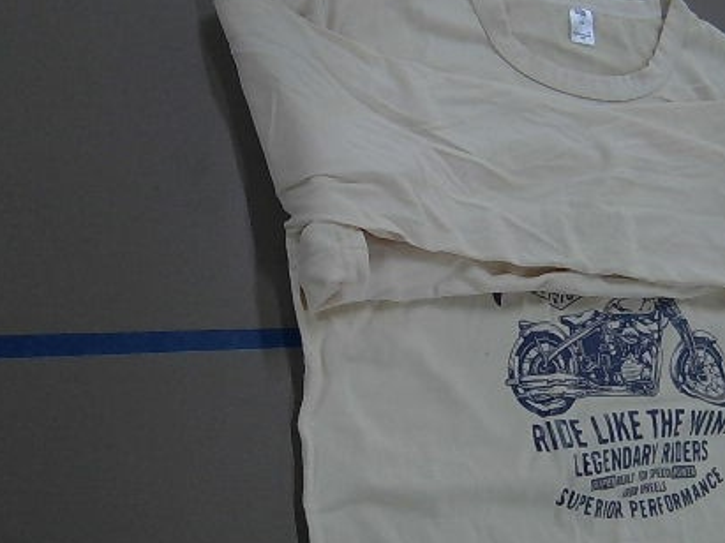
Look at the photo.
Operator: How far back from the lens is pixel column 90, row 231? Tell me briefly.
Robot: About 38.3 cm.
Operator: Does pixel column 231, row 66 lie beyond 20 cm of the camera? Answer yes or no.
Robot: Yes
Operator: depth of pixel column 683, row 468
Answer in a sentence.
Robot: It's 48.7 cm away.
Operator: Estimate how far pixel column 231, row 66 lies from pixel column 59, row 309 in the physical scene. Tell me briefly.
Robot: Just about 16.1 cm.
